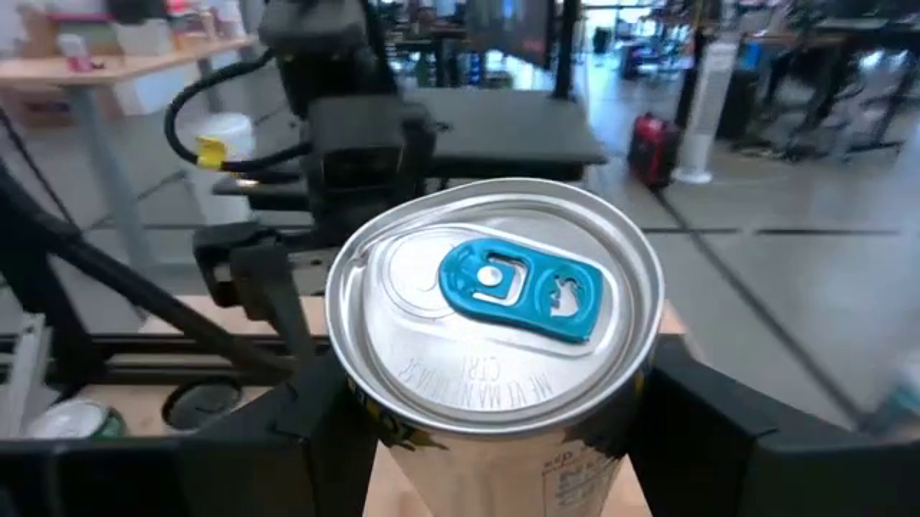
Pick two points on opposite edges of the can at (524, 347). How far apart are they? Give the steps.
Physical size ~ 4.7 cm
Opposite edges: (334, 347), (651, 347)
Size in pixels = 651 - 334 = 317 px
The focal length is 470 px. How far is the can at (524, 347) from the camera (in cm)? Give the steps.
Distance = focal length * physical size / size in pixels = 470 * 4.7 / 317 = 7.0 cm
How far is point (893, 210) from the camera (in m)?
2.855
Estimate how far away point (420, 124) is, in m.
0.257
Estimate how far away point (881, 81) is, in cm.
348.6
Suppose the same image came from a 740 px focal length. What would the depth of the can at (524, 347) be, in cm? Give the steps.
Distance = focal length * physical size / size in pixels = 740 * 4.7 / 317 = 11.0 cm
